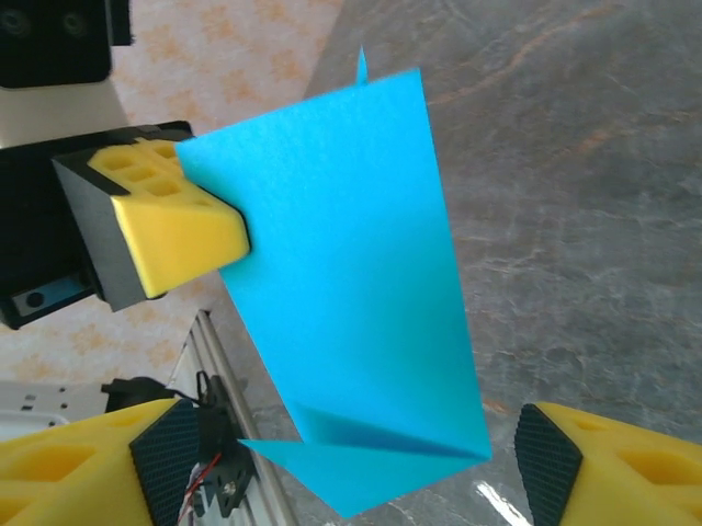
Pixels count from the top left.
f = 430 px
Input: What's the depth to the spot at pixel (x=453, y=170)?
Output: Somewhere near 34.8 centimeters.
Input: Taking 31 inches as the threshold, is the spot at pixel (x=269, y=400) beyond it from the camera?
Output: No
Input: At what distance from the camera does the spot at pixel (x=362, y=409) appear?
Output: The depth is 14.6 centimeters.
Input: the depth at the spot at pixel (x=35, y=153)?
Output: It's 14.9 centimeters away.
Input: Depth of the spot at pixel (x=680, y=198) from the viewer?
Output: Somewhere near 20.7 centimeters.
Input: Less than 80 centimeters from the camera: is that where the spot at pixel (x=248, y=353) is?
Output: Yes
